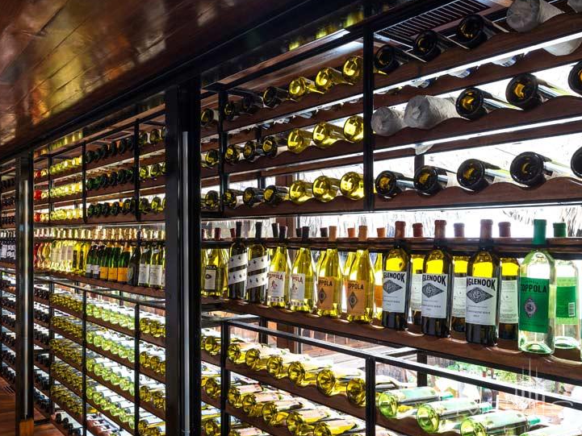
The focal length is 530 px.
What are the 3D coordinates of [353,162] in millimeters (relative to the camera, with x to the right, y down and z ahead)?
(234, -209, 2018)

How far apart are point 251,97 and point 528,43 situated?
113 centimetres

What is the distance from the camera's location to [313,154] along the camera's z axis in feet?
6.07

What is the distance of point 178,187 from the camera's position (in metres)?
2.26

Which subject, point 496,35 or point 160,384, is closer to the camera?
point 496,35

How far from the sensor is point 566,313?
1.29 metres

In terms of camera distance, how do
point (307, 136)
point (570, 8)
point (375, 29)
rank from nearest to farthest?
point (570, 8)
point (375, 29)
point (307, 136)

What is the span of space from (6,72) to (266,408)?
188cm

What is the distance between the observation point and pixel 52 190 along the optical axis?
13.7ft

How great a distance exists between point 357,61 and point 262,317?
1021mm

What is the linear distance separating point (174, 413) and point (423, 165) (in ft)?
4.94

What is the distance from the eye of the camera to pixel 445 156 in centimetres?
169

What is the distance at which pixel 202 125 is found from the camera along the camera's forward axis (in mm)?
2455

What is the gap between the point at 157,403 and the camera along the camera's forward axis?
9.48 ft

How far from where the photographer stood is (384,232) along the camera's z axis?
1.73m

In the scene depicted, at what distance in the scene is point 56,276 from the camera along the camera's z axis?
427cm

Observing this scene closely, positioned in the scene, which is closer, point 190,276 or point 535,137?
point 535,137

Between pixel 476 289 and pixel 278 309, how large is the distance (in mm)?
817

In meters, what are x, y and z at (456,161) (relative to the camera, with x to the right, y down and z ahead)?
(0.50, -0.17, 1.65)

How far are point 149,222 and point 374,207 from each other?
5.33 feet

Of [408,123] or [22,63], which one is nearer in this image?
[408,123]

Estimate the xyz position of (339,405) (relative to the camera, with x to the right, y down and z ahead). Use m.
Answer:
(0.16, 0.64, 1.80)

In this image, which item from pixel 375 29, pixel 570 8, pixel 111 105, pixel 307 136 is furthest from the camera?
pixel 111 105
